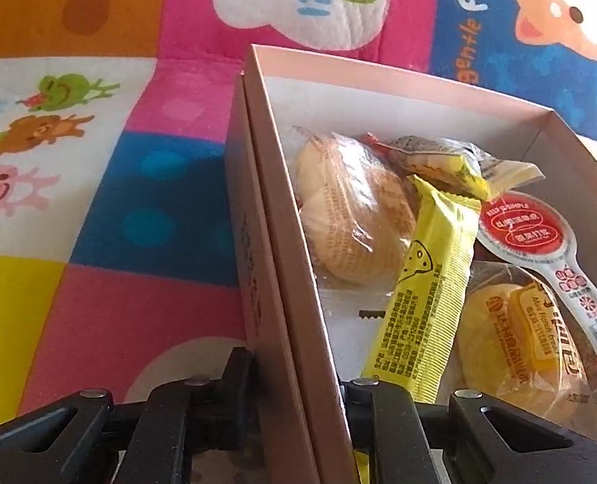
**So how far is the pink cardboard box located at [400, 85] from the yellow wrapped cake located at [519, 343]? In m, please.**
0.139 metres.

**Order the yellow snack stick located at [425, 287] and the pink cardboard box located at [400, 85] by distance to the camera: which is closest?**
The yellow snack stick.

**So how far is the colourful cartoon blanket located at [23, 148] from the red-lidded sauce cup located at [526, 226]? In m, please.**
0.272 metres.

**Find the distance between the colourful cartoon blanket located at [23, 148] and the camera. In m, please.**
0.228 metres.

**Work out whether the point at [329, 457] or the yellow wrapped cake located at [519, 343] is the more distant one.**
The yellow wrapped cake located at [519, 343].

